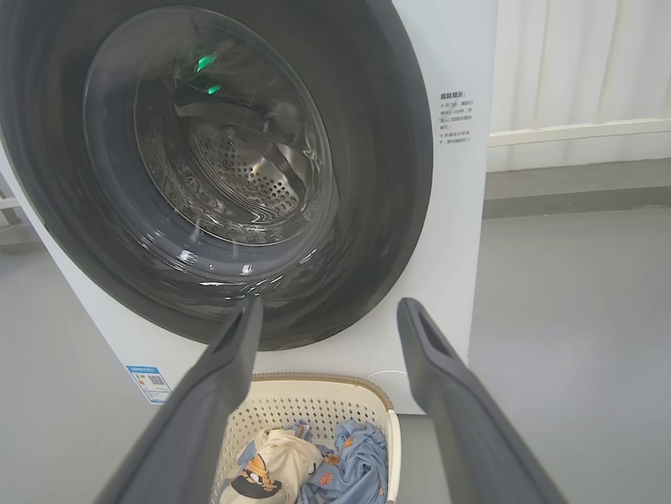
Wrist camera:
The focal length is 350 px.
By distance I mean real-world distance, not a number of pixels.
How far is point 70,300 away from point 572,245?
158.8 cm
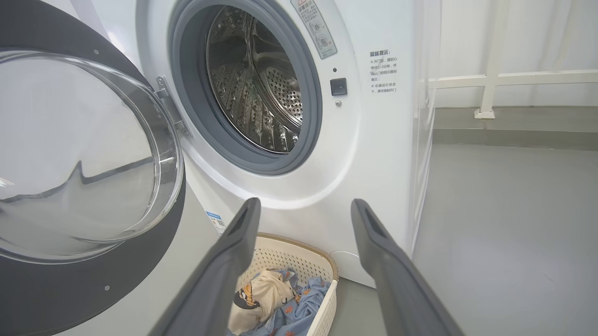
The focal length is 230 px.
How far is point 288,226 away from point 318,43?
37.8 cm
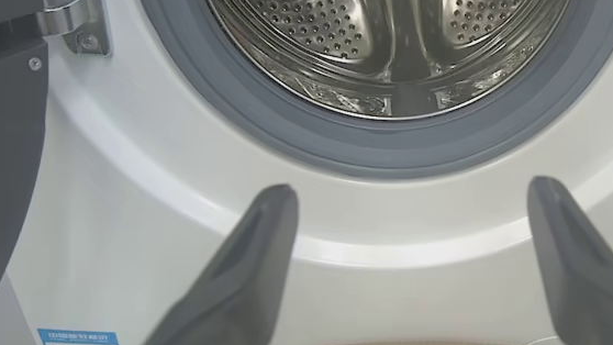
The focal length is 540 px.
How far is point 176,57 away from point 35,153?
10.2 cm
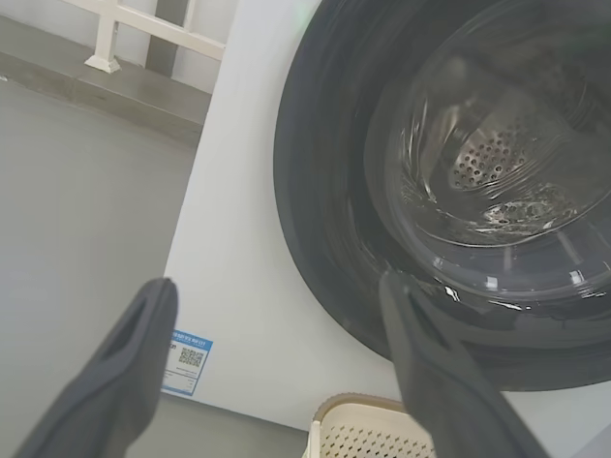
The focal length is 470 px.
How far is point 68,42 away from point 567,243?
130.9 cm
